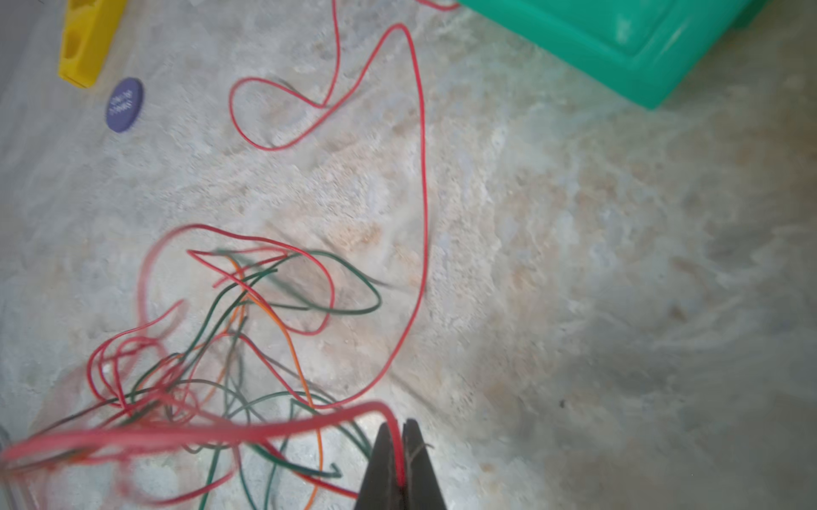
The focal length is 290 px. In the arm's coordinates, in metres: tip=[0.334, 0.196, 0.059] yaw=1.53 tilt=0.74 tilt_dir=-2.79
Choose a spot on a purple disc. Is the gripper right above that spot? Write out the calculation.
Purple disc: at (129, 92)
Spot straight below the gripper: (430, 401)
Gap right in the picture ≈ -0.280 m
Gap up in the picture ≈ 0.237 m
Picture right, in the arm's axes = (cos(yaw), sin(yaw)) = (cos(1.53), sin(1.53)) = (0.041, 0.999)
Picture up, in the arm's axes = (-sin(yaw), cos(yaw)) = (-0.999, 0.041)
Move = gap right × picture right + gap up × picture up = -0.280 × (0.041, 0.999) + 0.237 × (-0.999, 0.041) = (-0.248, -0.270) m
New position = tip + move = (0.334, 0.196) + (-0.248, -0.270) = (0.086, -0.074) m
Distance to move = √((-0.248)² + (-0.270)²) = 0.367 m
Lined up (within 0.02 m)? 0.367 ≥ 0.02, so no
